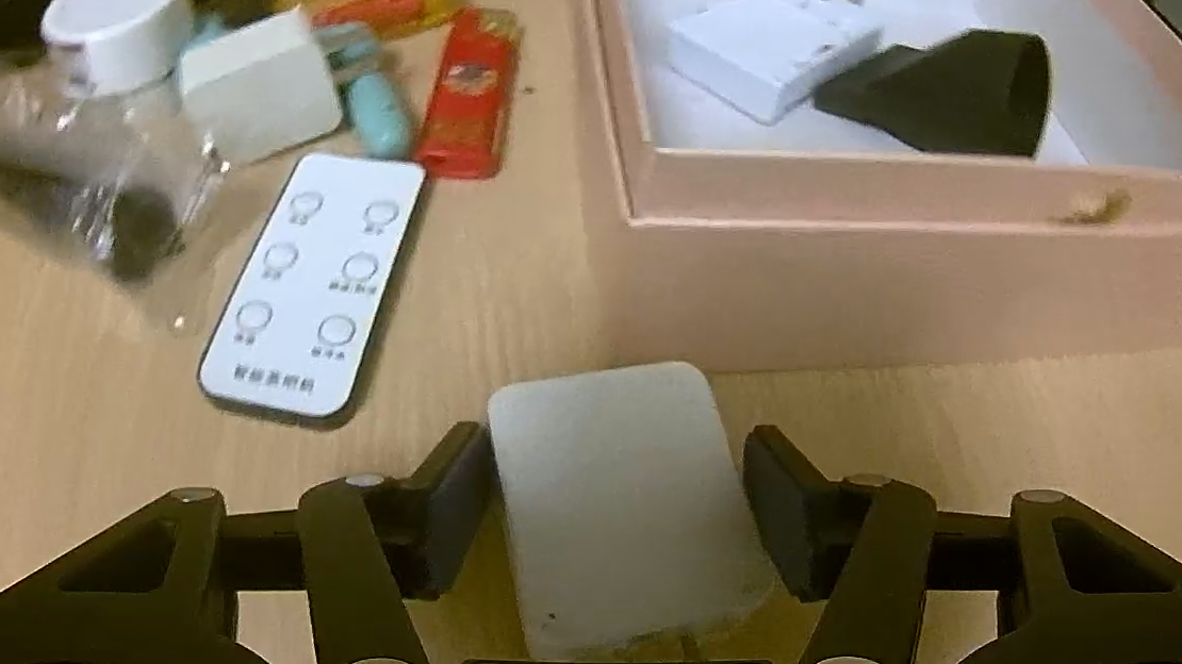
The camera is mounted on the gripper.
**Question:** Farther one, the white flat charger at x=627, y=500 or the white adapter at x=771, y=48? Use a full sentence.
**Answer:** Depth comparison of the white flat charger at x=627, y=500 and the white adapter at x=771, y=48: the farther is the white adapter.

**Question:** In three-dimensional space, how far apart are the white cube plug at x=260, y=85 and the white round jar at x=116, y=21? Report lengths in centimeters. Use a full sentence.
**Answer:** Going straight from the white cube plug at x=260, y=85 to the white round jar at x=116, y=21 covers 6.3 centimeters.

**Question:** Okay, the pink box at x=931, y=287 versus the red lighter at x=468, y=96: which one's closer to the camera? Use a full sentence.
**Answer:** Looking at the pink box at x=931, y=287 and the red lighter at x=468, y=96, what sits nearer the lens is the pink box.

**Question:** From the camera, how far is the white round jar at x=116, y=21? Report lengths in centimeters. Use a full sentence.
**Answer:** The white round jar at x=116, y=21 appears at a camera distance of 21.3 centimeters.

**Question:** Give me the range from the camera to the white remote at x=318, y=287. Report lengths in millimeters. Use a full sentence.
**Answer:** From where the picture was taken, the white remote at x=318, y=287 is about 193 millimeters away.

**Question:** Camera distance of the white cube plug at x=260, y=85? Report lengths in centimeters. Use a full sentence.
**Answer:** In this image, the depth of the white cube plug at x=260, y=85 is roughly 21.2 centimeters.

